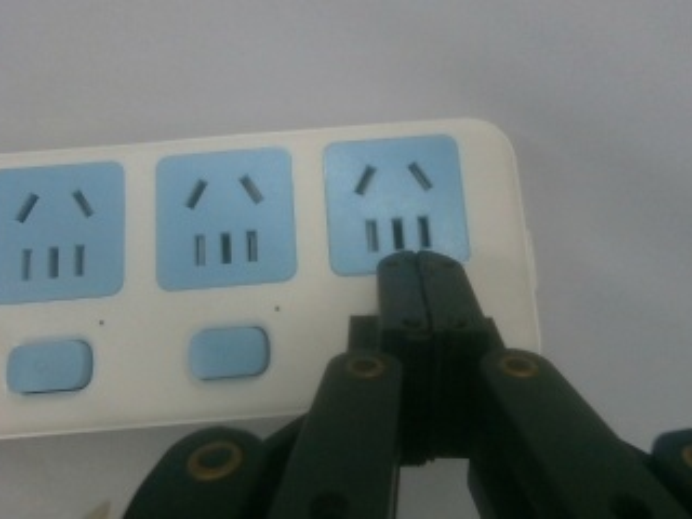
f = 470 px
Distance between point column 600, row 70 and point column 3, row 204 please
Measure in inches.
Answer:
7.0
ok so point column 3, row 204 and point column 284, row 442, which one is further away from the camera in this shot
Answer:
point column 3, row 204
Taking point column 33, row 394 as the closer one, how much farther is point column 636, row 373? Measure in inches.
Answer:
0.8
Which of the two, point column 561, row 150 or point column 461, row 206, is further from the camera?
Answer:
point column 561, row 150
